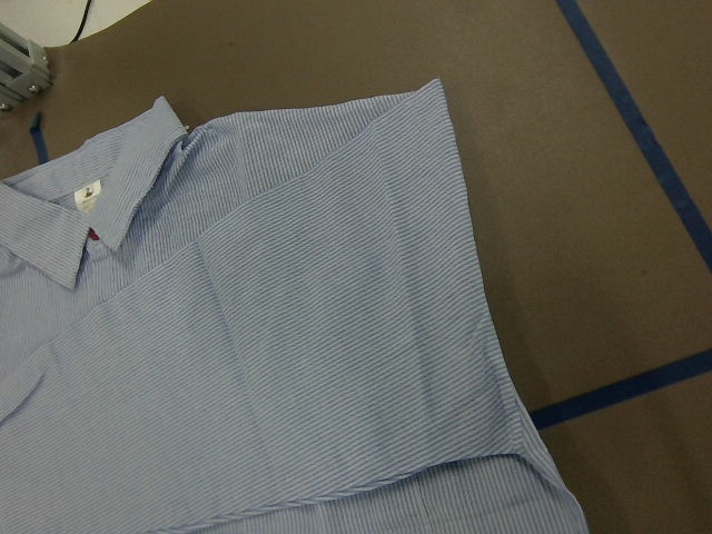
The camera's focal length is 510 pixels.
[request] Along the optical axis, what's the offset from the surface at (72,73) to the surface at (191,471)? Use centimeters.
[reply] -10.6 cm
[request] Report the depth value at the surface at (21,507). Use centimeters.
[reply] 35.7 cm
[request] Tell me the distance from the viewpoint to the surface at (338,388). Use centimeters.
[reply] 30.5 cm
